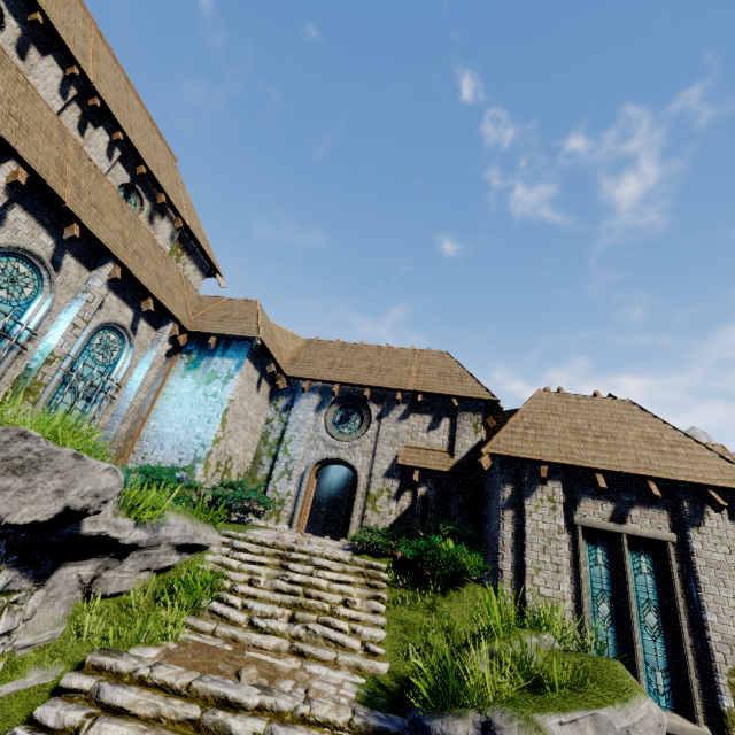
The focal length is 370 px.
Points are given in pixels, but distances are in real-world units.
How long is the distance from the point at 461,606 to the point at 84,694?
7.20 meters

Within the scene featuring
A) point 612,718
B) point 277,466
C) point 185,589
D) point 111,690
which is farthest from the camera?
point 277,466

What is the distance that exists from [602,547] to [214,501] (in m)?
11.7

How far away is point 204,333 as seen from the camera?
13734 millimetres

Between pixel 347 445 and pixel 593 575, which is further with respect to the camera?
pixel 347 445

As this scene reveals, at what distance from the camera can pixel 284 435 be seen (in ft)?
48.9

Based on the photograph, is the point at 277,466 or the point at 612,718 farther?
the point at 277,466

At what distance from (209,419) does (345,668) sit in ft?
28.2

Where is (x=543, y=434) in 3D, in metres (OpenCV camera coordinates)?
(5.30, 2.02, 11.05)

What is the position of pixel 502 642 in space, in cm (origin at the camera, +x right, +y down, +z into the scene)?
(197, 401, 536)

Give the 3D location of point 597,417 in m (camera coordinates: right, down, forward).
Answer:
(7.37, 1.60, 11.77)

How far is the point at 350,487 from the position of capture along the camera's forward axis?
19.6 metres

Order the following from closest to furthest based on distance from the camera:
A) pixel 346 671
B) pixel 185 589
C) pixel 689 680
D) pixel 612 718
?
pixel 612 718 < pixel 346 671 < pixel 185 589 < pixel 689 680

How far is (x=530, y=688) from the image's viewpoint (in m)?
4.74

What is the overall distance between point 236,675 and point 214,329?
11.1 meters

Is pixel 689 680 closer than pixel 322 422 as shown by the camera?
Yes

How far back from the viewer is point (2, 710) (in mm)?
4559

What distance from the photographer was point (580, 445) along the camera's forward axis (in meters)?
10.6

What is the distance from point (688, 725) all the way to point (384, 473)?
9.22 meters

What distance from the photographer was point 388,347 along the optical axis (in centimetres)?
1830

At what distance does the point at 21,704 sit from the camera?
15.4ft

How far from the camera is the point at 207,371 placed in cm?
1348

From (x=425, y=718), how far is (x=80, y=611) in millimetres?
5765
